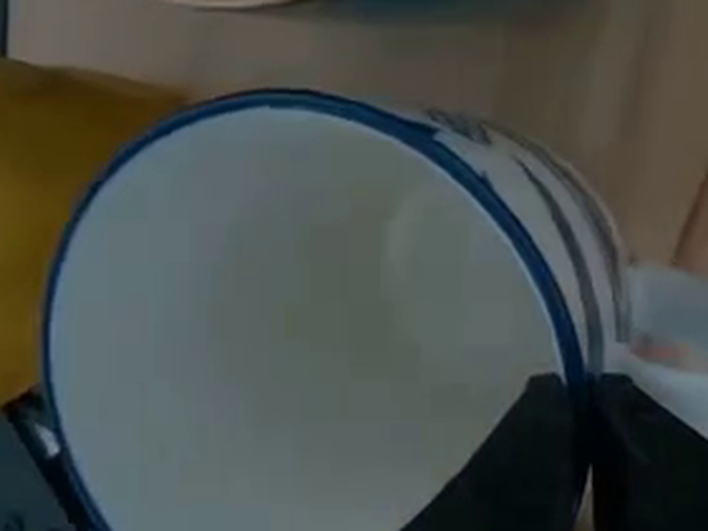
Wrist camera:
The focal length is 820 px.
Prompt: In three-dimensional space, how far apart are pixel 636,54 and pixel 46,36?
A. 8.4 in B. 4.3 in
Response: A

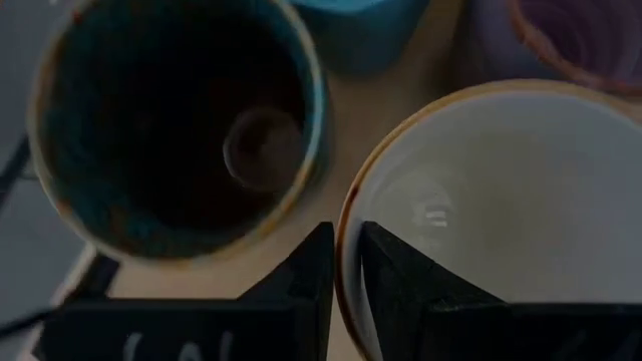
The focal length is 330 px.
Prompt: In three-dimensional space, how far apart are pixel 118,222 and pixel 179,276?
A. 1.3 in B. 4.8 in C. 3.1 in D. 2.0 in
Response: B

